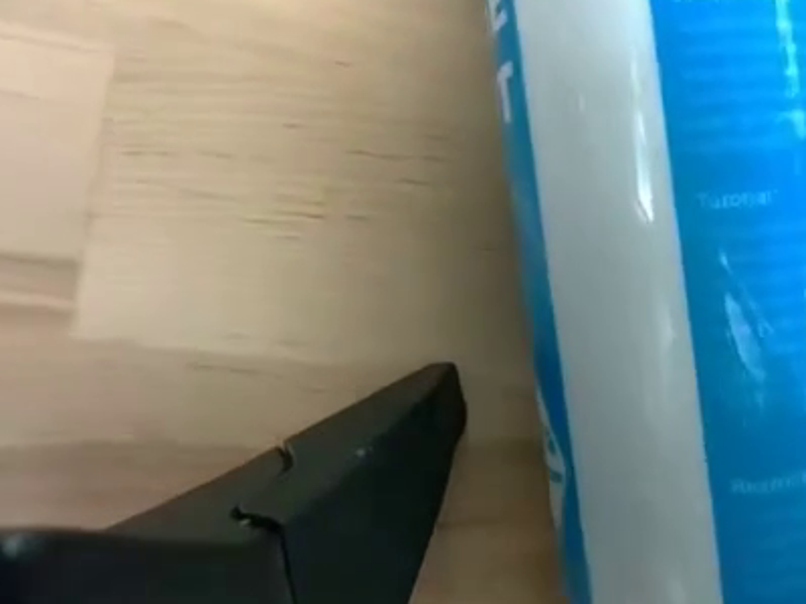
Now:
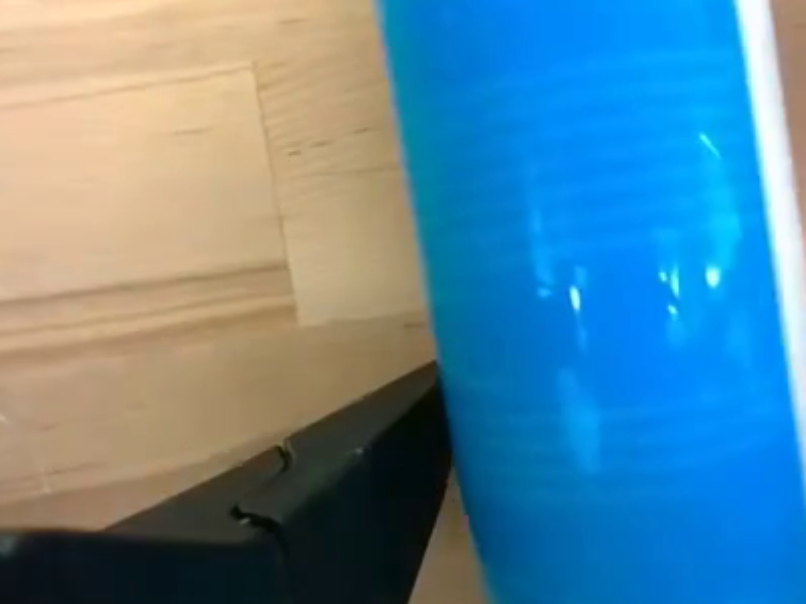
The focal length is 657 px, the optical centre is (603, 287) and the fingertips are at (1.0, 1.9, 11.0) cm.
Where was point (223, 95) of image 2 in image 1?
[65, 70]
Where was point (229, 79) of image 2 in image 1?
[79, 56]
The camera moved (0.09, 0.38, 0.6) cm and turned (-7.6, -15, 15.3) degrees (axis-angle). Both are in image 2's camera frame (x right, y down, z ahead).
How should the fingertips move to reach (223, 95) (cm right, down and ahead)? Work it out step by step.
Same point in image 1: (65, 70)
Lens distortion: small
Without the rotation = (65, 70) rotated by (7.6, 15, -15.3) degrees = (251, 127)
Parallax in y = 127 - 95 = 32 px
Pixels from centre = 127 - 287 = -160 px
Depth = (focal length * move down - pixels from centre * move ahead) / parallax = (657 * 0.38 - (-160) * 0.6) / 32 = (249.66 - (-96)) / 32 = 345.66 / 32 = 10.8 cm
Right of the camera = (x - centre x) * depth / focal length = (223 - 603) * 10.8 / 657 = -6.2 cm
Down from the camera = (y - centre y) * depth / focal length = (95 - 287) * 10.8 / 657 = -3.2 cm
Offset = (right, down, depth) - fingertips = (-6.2, -3.2, 10.8) - (1.0, 1.9, 11.0) = (-7.2, -5.1, -0.2) cm
Would closing now pinch that exact spot? no
